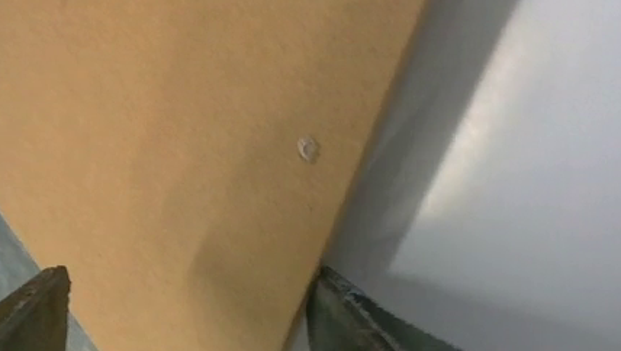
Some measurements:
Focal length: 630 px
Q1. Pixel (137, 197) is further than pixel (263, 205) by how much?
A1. 3.4 centimeters

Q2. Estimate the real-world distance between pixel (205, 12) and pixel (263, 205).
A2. 5.4 centimeters

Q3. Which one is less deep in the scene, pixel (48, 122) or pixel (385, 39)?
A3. pixel (385, 39)

